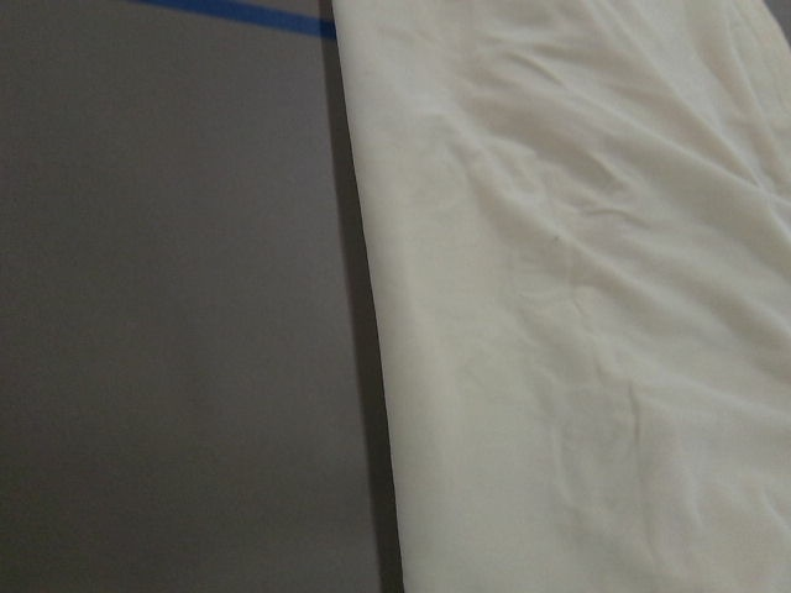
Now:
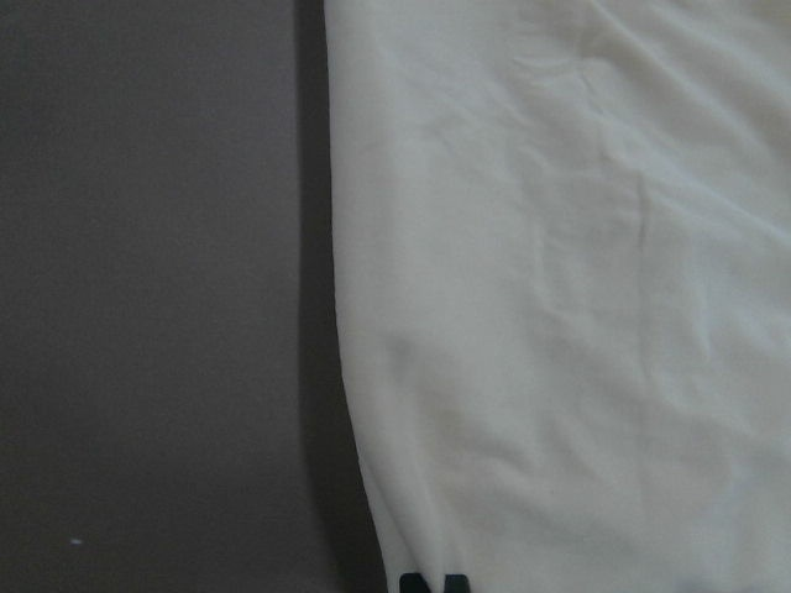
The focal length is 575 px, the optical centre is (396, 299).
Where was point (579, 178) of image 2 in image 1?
[581, 389]
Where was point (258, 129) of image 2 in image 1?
[326, 385]
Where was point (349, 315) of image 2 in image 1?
[414, 541]
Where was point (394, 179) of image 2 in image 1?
[439, 416]
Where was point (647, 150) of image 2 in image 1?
[632, 355]
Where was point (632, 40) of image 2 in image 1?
[610, 263]
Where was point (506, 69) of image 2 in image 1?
[515, 305]
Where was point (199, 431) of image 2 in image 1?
out of view
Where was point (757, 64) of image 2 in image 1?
[710, 267]
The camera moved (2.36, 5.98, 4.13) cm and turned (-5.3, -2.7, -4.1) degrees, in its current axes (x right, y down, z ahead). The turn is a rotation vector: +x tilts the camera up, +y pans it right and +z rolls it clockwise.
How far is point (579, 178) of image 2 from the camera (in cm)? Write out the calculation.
Same point in image 1: (581, 389)
Lens distortion: small
Without the rotation = (581, 389) rotated by (5.3, 2.7, 4.1) degrees = (604, 350)
Parallax in y = 350 - 178 = 172 px
Pixels from centre = 350 - 299 = 51 px
Depth = (focal length * move down - pixels from centre * move ahead) / parallax = (575 * 5.98 - 51 * 4.13) / 172 = (3438.5 - 210.63) / 172 = 3227.87 / 172 = 18.8 cm
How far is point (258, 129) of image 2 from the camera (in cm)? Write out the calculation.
Same point in image 1: (326, 385)
Lens distortion: small
Without the rotation = (326, 385) rotated by (5.3, 2.7, 4.1) degrees = (350, 327)
Parallax in y = 327 - 129 = 198 px
Pixels from centre = 327 - 299 = 28 px
Depth = (focal length * move down - pixels from centre * move ahead) / parallax = (575 * 5.98 - 28 * 4.13) / 198 = (3438.5 - 115.64) / 198 = 3322.86 / 198 = 16.8 cm
